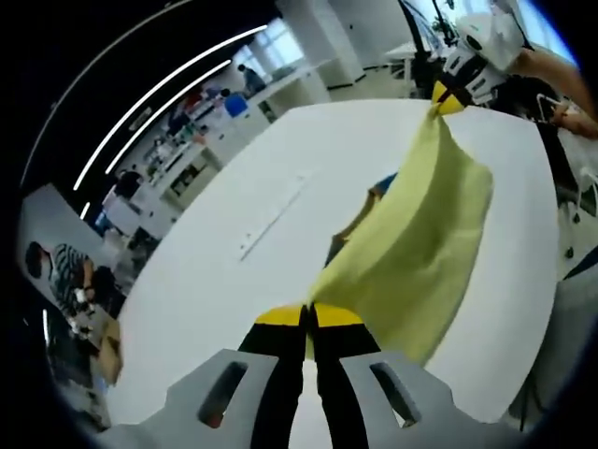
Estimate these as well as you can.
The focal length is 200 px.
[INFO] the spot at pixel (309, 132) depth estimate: 674mm.
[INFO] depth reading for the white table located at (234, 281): 396mm.
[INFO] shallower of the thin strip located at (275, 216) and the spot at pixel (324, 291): The spot at pixel (324, 291).
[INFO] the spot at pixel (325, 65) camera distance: 3097mm.
